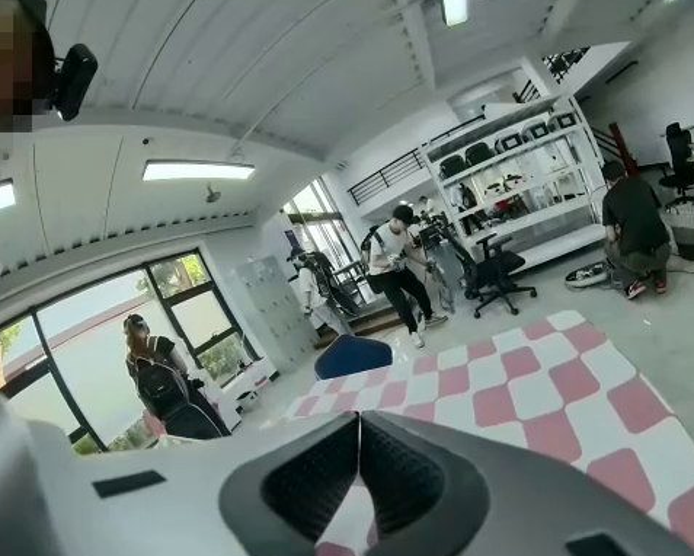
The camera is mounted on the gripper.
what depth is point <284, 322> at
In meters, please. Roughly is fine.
3.46
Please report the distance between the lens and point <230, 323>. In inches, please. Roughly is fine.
138
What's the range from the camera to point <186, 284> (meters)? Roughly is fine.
3.13
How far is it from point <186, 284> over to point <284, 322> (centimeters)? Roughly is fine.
171
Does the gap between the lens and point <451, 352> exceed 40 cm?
Yes
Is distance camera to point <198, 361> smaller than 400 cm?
Yes
